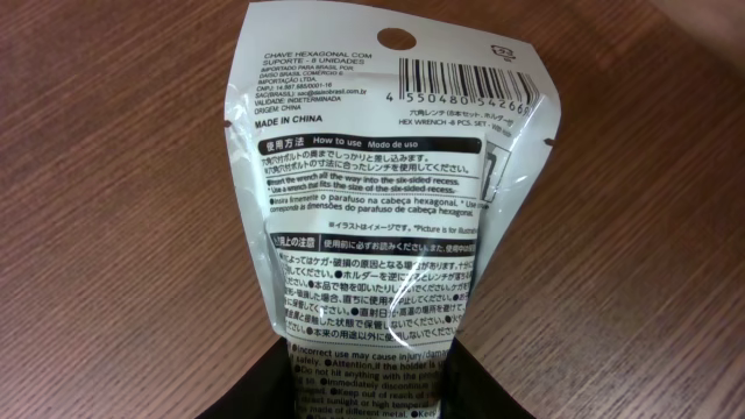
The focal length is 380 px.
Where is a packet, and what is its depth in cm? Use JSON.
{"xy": [389, 147], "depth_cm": 7.6}
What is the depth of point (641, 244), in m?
0.162
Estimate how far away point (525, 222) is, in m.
0.162
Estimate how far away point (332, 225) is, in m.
0.075
